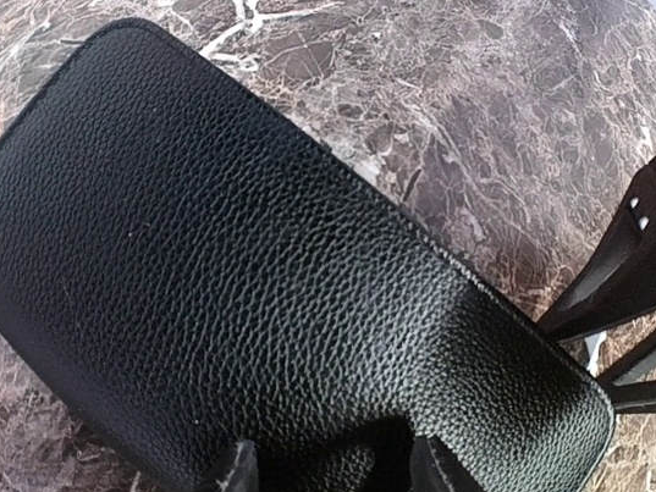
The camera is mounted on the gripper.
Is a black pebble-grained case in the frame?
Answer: Yes
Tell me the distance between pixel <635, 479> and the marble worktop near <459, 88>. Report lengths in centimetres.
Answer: 22.3 centimeters
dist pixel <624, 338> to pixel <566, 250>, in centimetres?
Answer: 5.9 centimeters
